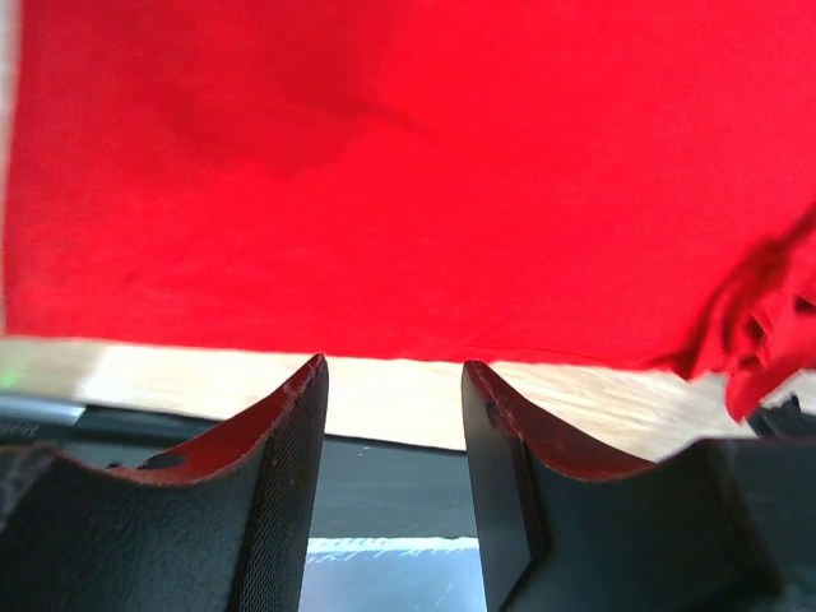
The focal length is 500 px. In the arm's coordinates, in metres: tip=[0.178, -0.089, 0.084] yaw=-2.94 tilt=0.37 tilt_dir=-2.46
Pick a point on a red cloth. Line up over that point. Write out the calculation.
Red cloth: at (568, 181)
Spot straight below the gripper: (338, 239)
Error right in the picture ≈ 0.104 m
Error up in the picture ≈ 0.010 m
Picture right, in the arm's axes = (cos(yaw), sin(yaw)) = (cos(-2.94), sin(-2.94)) = (-0.980, -0.200)
Picture up, in the arm's axes = (-sin(yaw), cos(yaw)) = (0.200, -0.980)
Move = error right × picture right + error up × picture up = 0.104 × (-0.980, -0.200) + 0.010 × (0.200, -0.980) = (-0.100, -0.031) m
Goal = tip + move = (0.178, -0.089) + (-0.100, -0.031) = (0.078, -0.120) m
Length of the move = √((-0.100)² + (-0.031)²) = 0.105 m
Lined up before moving (within 0.02 m)? 0.105 ≥ 0.02, so no
